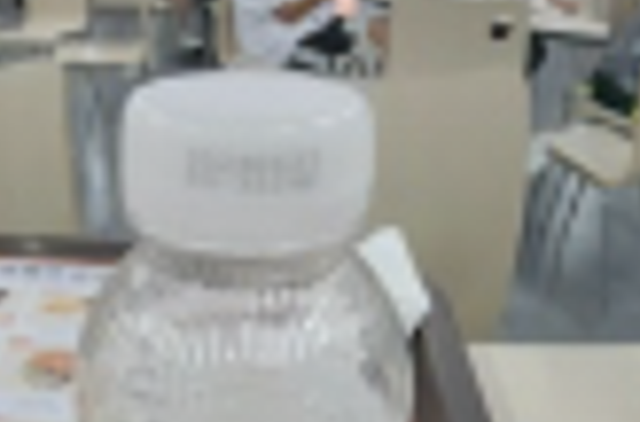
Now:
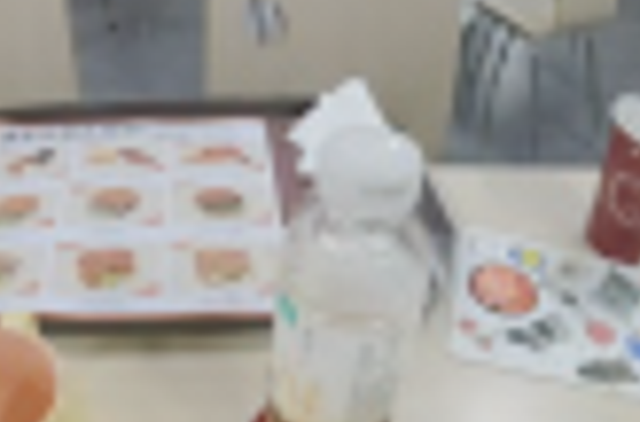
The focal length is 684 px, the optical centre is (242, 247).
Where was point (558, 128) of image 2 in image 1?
[627, 286]
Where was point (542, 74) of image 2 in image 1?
[613, 226]
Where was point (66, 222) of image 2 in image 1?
out of view
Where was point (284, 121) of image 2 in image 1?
hidden
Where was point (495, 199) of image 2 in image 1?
[559, 390]
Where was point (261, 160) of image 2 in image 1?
hidden
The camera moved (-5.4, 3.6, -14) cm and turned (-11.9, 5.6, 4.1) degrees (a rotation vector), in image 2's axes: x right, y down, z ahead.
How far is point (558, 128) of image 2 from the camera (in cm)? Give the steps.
In image 1: (627, 286)
Lens distortion: too large to triangulate
Depth ≈ 247.5 cm
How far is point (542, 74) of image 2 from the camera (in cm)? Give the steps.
In image 1: (613, 226)
Lens distortion: too large to triangulate
Depth ≈ 286.2 cm
